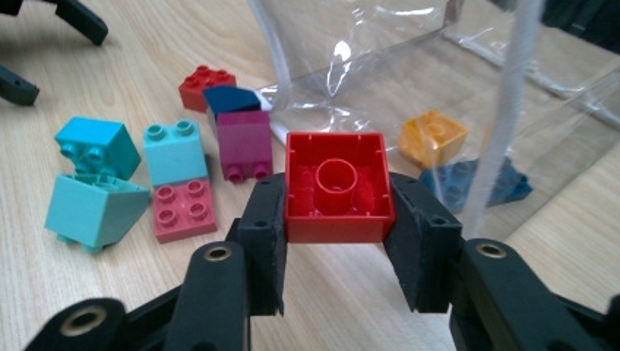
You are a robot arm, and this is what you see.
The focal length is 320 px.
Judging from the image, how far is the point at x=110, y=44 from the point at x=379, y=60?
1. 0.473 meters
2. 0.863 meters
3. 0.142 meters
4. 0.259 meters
4. 0.259 meters
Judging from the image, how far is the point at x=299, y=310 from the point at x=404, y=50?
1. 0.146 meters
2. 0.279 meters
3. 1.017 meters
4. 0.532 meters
2. 0.279 meters
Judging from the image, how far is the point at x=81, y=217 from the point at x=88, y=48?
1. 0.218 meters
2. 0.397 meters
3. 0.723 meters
1. 0.218 meters
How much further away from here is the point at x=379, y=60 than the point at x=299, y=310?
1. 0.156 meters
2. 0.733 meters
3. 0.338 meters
1. 0.156 meters
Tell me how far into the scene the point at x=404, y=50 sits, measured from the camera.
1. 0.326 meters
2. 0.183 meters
1. 0.326 meters
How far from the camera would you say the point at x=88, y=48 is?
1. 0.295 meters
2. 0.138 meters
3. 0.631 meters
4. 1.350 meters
1. 0.295 meters
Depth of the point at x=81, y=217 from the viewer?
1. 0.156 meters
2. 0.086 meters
1. 0.156 meters
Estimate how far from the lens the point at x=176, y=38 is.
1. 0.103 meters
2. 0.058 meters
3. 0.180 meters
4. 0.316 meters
4. 0.316 meters
